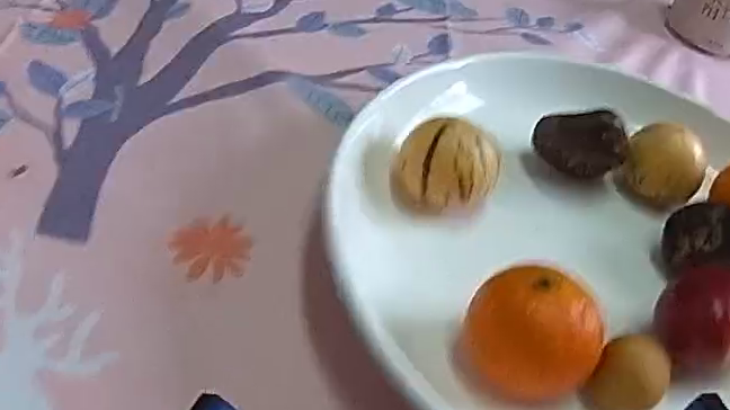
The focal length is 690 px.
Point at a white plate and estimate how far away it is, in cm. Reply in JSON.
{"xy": [424, 321], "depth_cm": 24.4}
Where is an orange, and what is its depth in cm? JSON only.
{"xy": [533, 332], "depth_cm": 21.0}
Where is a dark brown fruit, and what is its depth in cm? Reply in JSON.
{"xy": [578, 143], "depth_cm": 31.1}
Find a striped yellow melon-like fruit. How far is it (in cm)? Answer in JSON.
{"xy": [446, 163], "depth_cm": 26.5}
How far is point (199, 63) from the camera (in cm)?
33.5
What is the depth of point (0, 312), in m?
0.205
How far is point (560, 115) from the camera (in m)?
0.319
